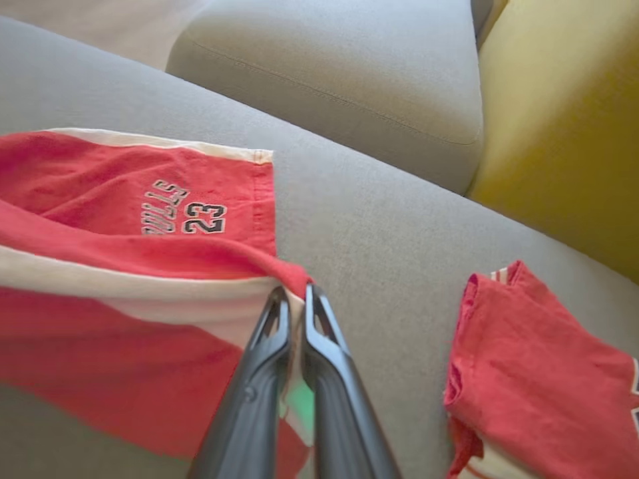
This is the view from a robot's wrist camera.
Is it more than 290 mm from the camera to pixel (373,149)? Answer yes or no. yes
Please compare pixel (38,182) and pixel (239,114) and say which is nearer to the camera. pixel (38,182)
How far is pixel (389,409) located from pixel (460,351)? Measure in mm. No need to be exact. about 70 mm
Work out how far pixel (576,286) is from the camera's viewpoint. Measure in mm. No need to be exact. about 383 mm
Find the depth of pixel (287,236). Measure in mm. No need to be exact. about 287 mm
